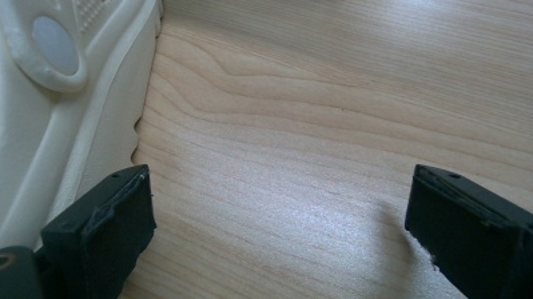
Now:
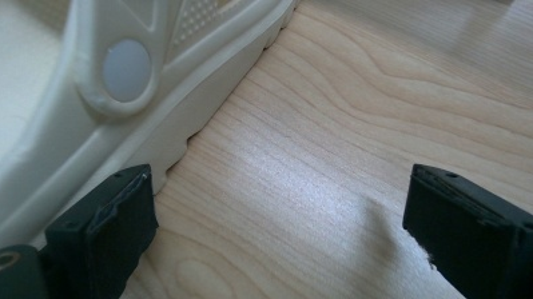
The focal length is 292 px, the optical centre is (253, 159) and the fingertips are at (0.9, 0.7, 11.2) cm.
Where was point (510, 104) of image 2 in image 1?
[341, 84]
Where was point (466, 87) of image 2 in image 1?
[303, 75]
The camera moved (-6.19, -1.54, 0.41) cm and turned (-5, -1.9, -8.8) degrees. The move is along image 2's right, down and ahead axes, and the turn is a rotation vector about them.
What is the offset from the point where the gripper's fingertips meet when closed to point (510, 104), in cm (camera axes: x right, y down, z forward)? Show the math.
Match in image 1: (341, 84)
Lens distortion: small
With the camera's turn undone = (341, 84) rotated by (5, 1.9, 8.8) degrees = (367, 71)
Parallax in x = 367 - 510 = -143 px
Pixels from centre = 367 - 253 = 114 px
Depth = (focal length * move right - pixels from centre * move ahead) / parallax = (292 * (-6.19) - 114 * 0.41) / (-143) = (-1807.48 - 46.74) / (-143) = -1854.22 / (-143) = 13.0 cm
Right of the camera: about 11.6 cm
Down from the camera: about -2.5 cm
From the fingertips = (right, down, depth) - fingertips = (11.6, -2.5, 13.0) - (0.9, 0.7, 11.2) = (10.7, -3.2, 1.8) cm
Would closing now pinch that exact spot? no
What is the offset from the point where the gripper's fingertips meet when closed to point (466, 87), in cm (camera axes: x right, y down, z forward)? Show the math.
Match in image 1: (303, 75)
Lens distortion: small
With the camera's turn undone = (303, 75) rotated by (5, 1.9, 8.8) degrees = (329, 56)
Parallax in x = 329 - 466 = -137 px
Pixels from centre = 329 - 253 = 76 px
Depth = (focal length * move right - pixels from centre * move ahead) / parallax = (292 * (-6.19) - 76 * 0.41) / (-137) = (-1807.48 - 31.16) / (-137) = -1838.64 / (-137) = 13.4 cm
Right of the camera: about 9.9 cm
Down from the camera: about -3.4 cm
From the fingertips = (right, down, depth) - fingertips = (9.9, -3.4, 13.4) - (0.9, 0.7, 11.2) = (9.0, -4.1, 2.2) cm
Would closing now pinch that exact spot? no
